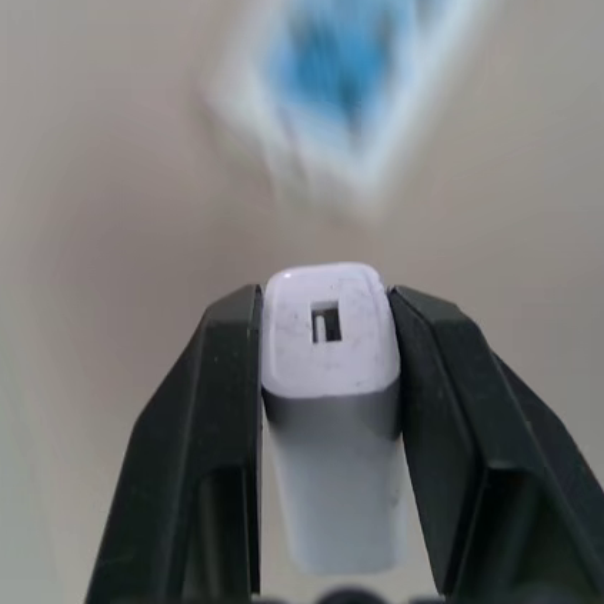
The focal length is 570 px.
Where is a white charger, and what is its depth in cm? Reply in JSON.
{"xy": [329, 339], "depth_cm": 9.4}
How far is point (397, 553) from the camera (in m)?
0.108
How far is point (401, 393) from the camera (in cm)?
8.9
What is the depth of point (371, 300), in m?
0.097
